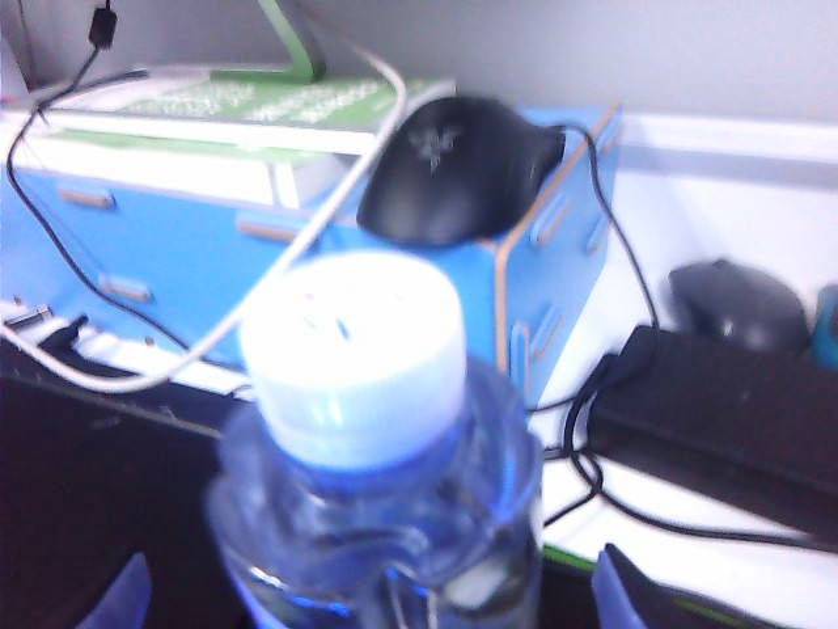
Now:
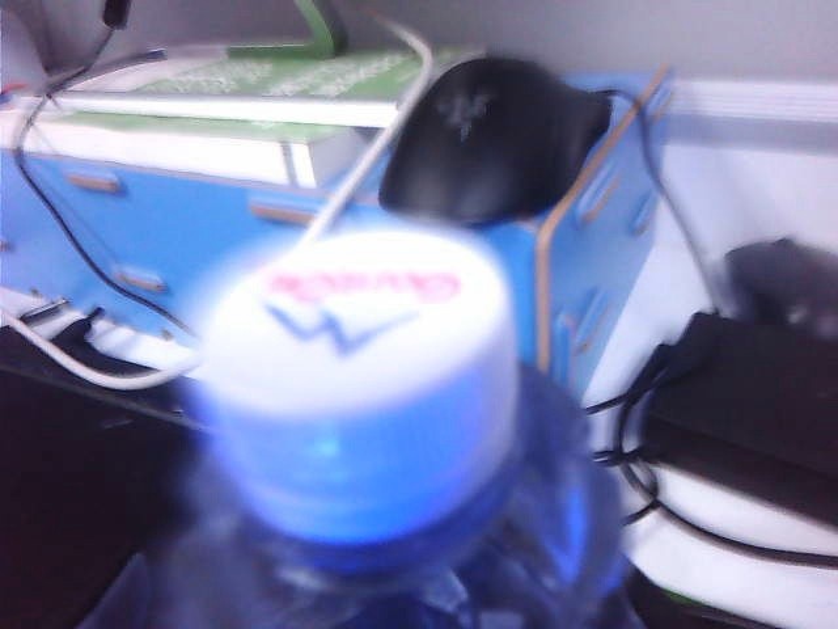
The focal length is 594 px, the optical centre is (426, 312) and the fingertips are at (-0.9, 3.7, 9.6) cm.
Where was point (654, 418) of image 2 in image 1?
[597, 418]
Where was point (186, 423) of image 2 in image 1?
[175, 423]
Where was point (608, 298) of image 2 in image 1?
[561, 311]
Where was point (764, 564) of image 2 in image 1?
[688, 542]
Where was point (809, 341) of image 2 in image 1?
[736, 350]
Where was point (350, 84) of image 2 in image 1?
[328, 111]
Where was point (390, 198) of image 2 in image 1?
[367, 221]
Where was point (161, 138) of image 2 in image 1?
[150, 157]
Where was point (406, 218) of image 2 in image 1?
[382, 239]
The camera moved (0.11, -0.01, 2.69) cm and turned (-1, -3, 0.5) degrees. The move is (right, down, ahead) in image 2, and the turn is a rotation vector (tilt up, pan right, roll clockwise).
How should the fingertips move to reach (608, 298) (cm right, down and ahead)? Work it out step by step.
Same point in image 1: (561, 311)
Lens distortion: small
With the camera's turn undone = (561, 311) rotated by (1, 3, -0.5) degrees = (594, 299)
Parallax in x = 594 - 608 = -14 px
Pixels from centre = 594 - 426 = 168 px
Depth = (focal length · move right - pixels from centre · move ahead) / parallax = (594 · 0.11 - 168 · 2.69) / (-14) = (65.34 - 451.92) / (-14) = -386.58 / (-14) = 27.6 cm
Right of the camera = (x - centre x) · depth / focal length = (608 - 426) · 27.6 / 594 = 8.5 cm
Down from the camera = (y - centre y) · depth / focal length = (298 - 312) · 27.6 / 594 = -0.7 cm
From the fingertips = (right, down, depth) - fingertips = (8.5, -0.7, 27.6) - (-0.9, 3.7, 9.6) = (9.4, -4.4, 18.0) cm
Would closing now pinch that exact spot? no
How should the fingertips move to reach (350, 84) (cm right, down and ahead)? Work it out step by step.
Same point in image 1: (328, 111)
Lens distortion: small
With the camera's turn undone = (328, 111) rotated by (1, 3, -0.5) degrees = (357, 102)
Parallax in y = 102 - 84 = 18 px
Pixels from centre = 102 - 312 = -210 px
Depth = (focal length · move down - pixels from centre · move ahead) / parallax = (594 · (-0.01) - (-210) · 2.69) / 18 = (-5.94 - (-564.9)) / 18 = 558.96 / 18 = 31.1 cm
Right of the camera = (x - centre x) · depth / focal length = (350 - 426) · 31.1 / 594 = -4.0 cm
Down from the camera = (y - centre y) · depth / focal length = (84 - 312) · 31.1 / 594 = -11.9 cm
From the fingertips = (right, down, depth) - fingertips = (-4.0, -11.9, 31.1) - (-0.9, 3.7, 9.6) = (-3.1, -15.6, 21.5) cm
Would closing now pinch that exact spot? no
